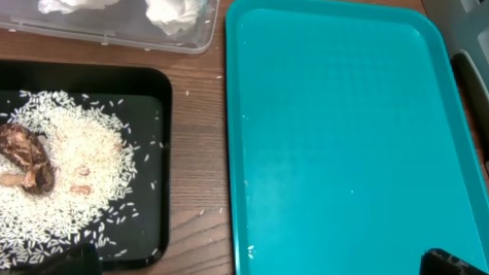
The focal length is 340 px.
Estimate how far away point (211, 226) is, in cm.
32.7
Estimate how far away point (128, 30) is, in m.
0.359
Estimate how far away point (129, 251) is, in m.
0.300
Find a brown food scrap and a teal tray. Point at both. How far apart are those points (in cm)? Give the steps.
Brown food scrap: pixel (16, 142), depth ~ 29.0 cm
Teal tray: pixel (359, 192), depth ~ 37.0 cm
Difference in the image plane ~ 32.8 cm
Depth difference = 37.0 - 29.0 = 8.0 cm
Straight-line distance = sqrt(difference in the image plane**2 + depth difference**2) = sqrt(32.8**2 + 8.0**2) = 33.8 cm
